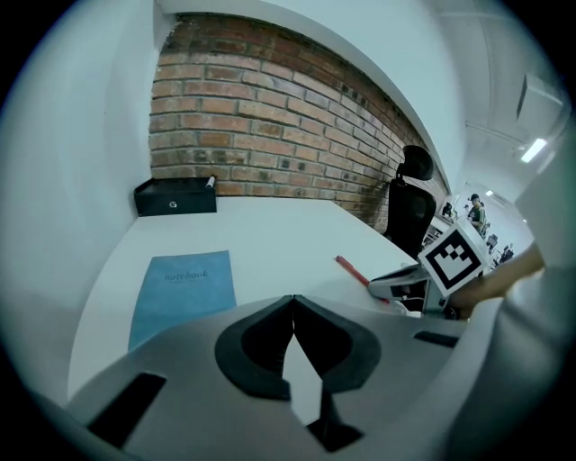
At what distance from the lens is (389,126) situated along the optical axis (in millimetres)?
627

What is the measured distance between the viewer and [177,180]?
1.201 feet

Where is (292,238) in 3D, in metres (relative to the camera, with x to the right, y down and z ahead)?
(0.006, 0.021, 0.345)

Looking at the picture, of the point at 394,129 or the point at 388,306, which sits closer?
the point at 388,306

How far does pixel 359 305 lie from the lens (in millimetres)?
204

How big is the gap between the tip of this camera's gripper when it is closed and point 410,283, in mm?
168

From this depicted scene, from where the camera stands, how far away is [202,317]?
0.136 m

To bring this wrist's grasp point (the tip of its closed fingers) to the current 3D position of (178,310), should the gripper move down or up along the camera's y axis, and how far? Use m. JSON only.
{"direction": "down", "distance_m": 0.051}

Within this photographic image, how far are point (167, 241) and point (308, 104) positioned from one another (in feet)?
2.142

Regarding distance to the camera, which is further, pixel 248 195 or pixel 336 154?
pixel 336 154

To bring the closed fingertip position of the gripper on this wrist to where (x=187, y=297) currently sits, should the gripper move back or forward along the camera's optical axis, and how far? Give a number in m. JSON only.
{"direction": "forward", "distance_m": 0.040}

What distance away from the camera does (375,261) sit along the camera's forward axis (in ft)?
1.059

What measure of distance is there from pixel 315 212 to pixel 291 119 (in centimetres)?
38.2

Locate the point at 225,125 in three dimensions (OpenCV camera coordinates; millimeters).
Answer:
(-219, -352, 367)

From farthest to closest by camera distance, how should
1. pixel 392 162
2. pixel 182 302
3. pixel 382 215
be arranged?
pixel 382 215, pixel 392 162, pixel 182 302

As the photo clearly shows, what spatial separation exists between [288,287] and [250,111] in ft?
1.798

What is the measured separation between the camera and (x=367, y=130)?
59.0 cm

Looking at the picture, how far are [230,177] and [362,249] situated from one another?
1.676ft

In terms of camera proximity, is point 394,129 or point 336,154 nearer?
point 336,154

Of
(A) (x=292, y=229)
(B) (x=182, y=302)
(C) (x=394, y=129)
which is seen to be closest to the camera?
(B) (x=182, y=302)

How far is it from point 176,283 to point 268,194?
481 mm

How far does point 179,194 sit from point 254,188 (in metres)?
0.285

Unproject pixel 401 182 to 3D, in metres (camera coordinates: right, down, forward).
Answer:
(0.668, -0.286, 0.660)

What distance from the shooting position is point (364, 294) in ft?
0.740

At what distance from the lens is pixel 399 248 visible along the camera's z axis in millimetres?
412

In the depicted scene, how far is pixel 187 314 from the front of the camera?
132 mm

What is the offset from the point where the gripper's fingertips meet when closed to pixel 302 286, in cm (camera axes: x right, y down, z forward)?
(1.3, 4.5, 11.3)
